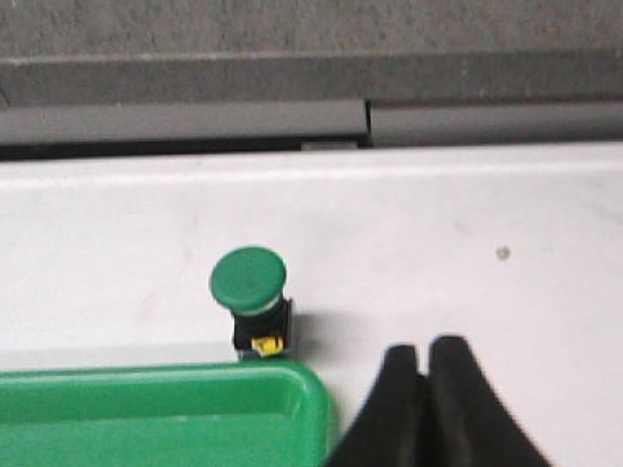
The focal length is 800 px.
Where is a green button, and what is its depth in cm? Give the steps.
Pixel: (249, 275)
Endpoints: (223, 304), (274, 254)
Size in pixels = sqrt((274 - 223)^2 + (304 - 254)^2) = 71 px
Real size: about 3.6 cm
Depth = focal length * real size / size in pixels = 800 * 3.6 / 71 = 40.6 cm
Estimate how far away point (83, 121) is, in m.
0.543
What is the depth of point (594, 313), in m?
0.479
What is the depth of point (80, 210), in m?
0.538
